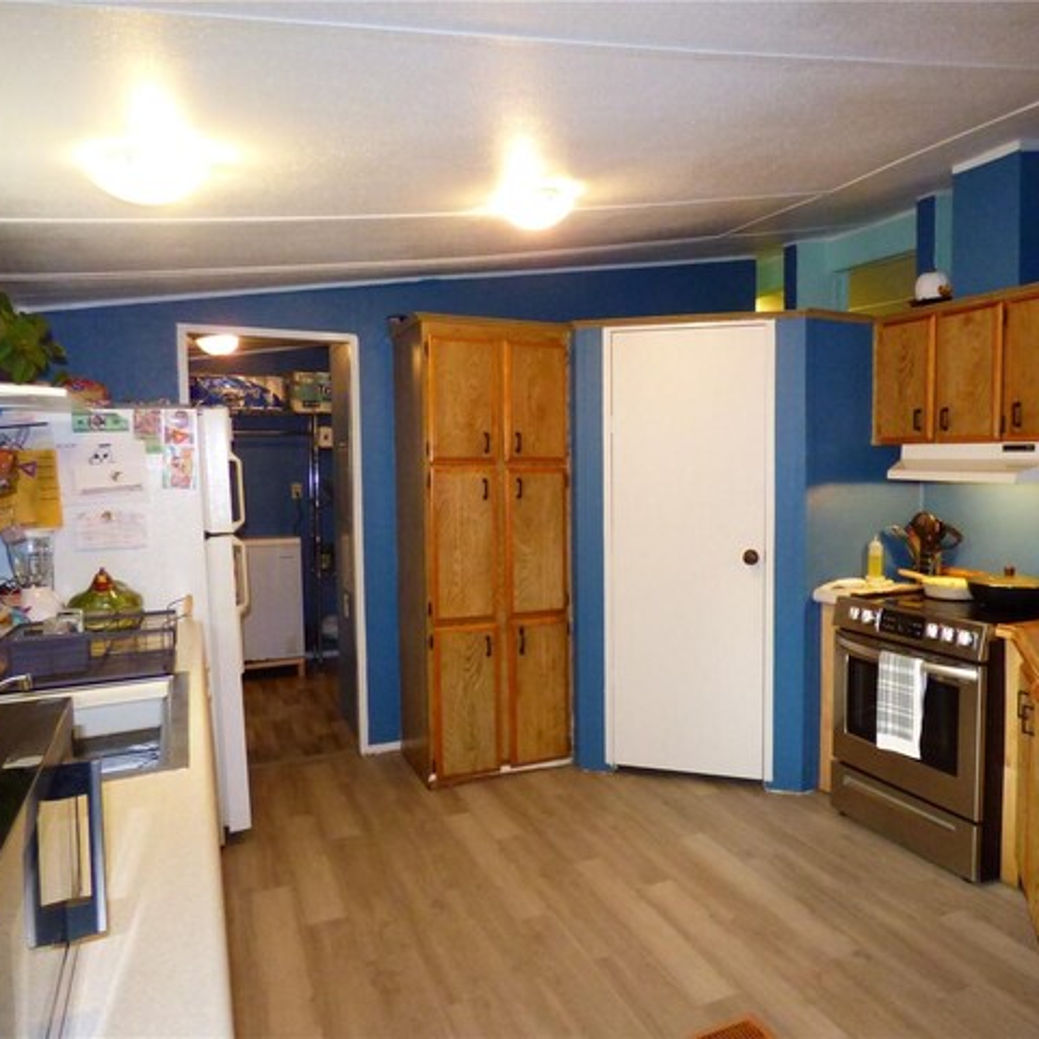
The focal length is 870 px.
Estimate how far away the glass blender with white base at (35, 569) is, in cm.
303.1
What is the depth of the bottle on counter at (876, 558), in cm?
396.7
